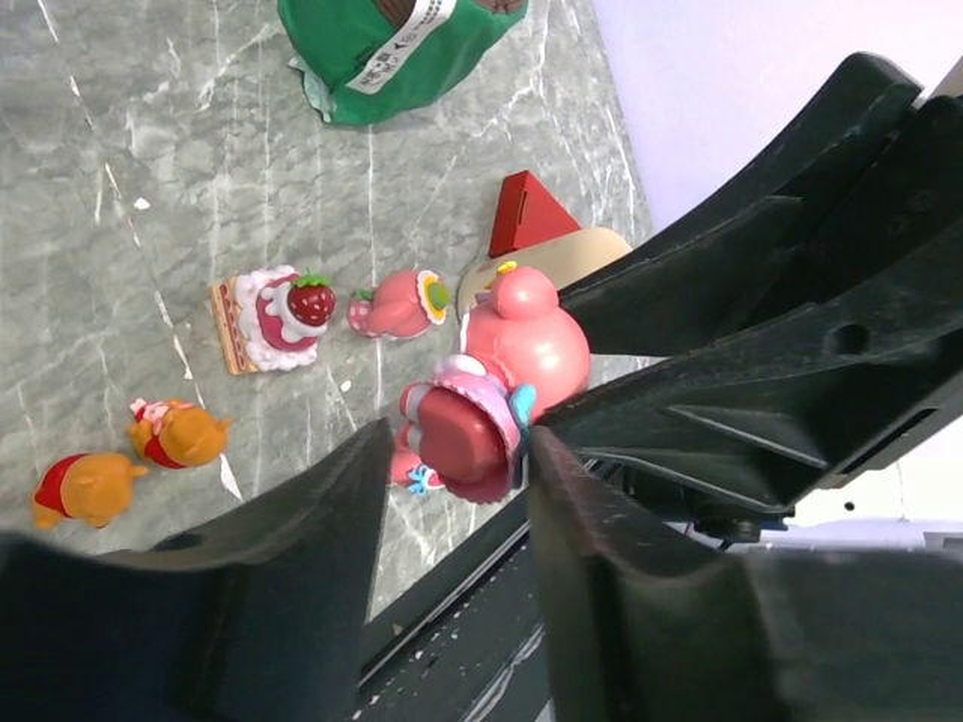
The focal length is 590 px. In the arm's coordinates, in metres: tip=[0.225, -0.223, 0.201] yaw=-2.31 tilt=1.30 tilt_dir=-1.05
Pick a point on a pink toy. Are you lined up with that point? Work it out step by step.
Pink toy: at (410, 301)
Where the gripper would land if it went straight down: (456, 434)
Gap right in the image ≈ 0.098 m (measured in the arm's xy plane; from this camera angle, the point appears left of the landing spot)
Gap up in the image ≈ 0.100 m
Image right, in the arm's axes = (cos(yaw), sin(yaw)) = (cos(-2.31), sin(-2.31)) = (-0.674, -0.739)
Image up, in the arm's axes = (-sin(yaw), cos(yaw)) = (0.739, -0.674)
Move = gap right · image right + gap up · image up = 0.098 · (-0.674, -0.739) + 0.100 · (0.739, -0.674) = (0.008, -0.140) m
New position = tip + move = (0.225, -0.223) + (0.008, -0.140) = (0.233, -0.363) m
Length of the move = √(0.008² + (-0.140)²) = 0.140 m
Lined up (within 0.02 m)? 0.140 ≥ 0.02, so no
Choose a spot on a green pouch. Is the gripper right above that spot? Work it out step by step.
Green pouch: at (379, 59)
Where the gripper would land if it went straight down: (456, 434)
Gap right in the image ≈ 0.052 m (measured in the arm's xy plane; from this camera angle, the point appears left of the landing spot)
Gap up in the image ≈ 0.226 m
Image right, in the arm's axes = (cos(yaw), sin(yaw)) = (cos(-2.31), sin(-2.31)) = (-0.674, -0.739)
Image up, in the arm's axes = (-sin(yaw), cos(yaw)) = (0.739, -0.674)
Move = gap right · image right + gap up · image up = 0.052 · (-0.674, -0.739) + 0.226 · (0.739, -0.674) = (0.132, -0.191) m
New position = tip + move = (0.225, -0.223) + (0.132, -0.191) = (0.357, -0.414) m
Length of the move = √(0.132² + (-0.191)²) = 0.232 m
Lined up (within 0.02 m)? 0.232 ≥ 0.02, so no
